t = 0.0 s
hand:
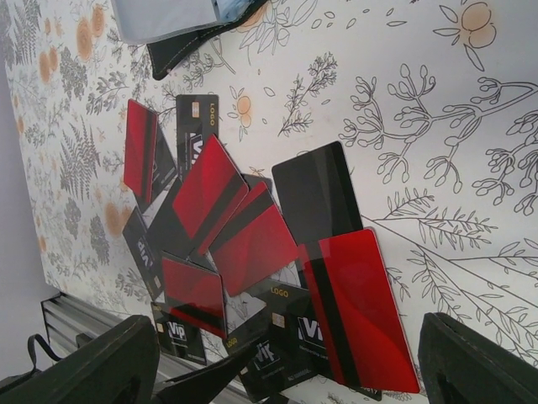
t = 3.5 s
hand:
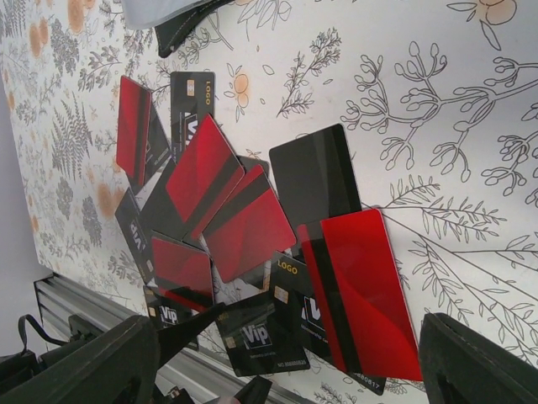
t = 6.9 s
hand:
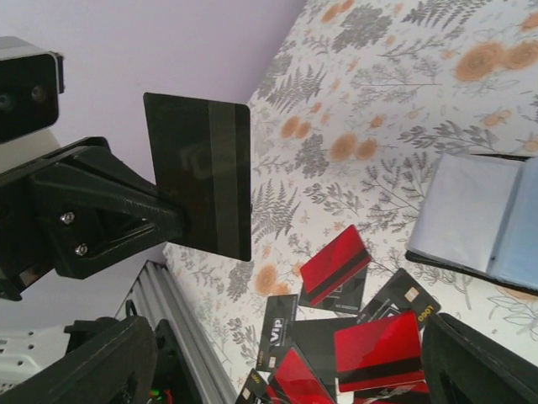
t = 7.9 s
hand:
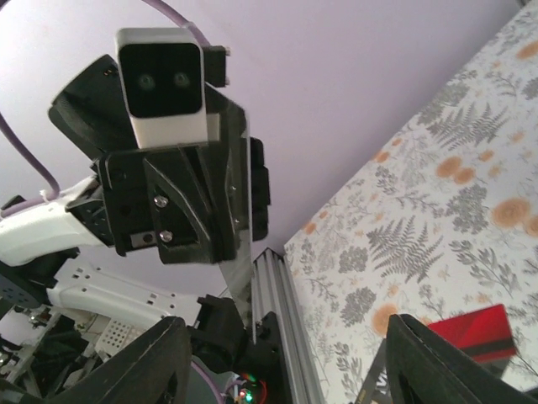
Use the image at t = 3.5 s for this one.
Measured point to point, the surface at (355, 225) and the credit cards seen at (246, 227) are 0.083 meters apart.
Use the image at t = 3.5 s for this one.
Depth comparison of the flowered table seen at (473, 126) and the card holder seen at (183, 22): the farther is the card holder.
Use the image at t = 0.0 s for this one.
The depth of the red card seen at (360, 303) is 0.192 meters.
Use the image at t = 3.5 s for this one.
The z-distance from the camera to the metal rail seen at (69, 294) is 0.571 meters.
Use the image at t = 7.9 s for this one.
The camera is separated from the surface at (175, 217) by 0.205 meters.
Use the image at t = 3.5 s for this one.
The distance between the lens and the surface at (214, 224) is 0.265 meters.
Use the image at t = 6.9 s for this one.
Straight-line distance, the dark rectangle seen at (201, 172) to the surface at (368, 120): 0.321 meters.
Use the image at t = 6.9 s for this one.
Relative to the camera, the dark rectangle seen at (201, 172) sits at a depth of 0.177 meters.
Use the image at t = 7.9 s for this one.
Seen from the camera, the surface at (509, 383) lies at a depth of 0.301 meters.
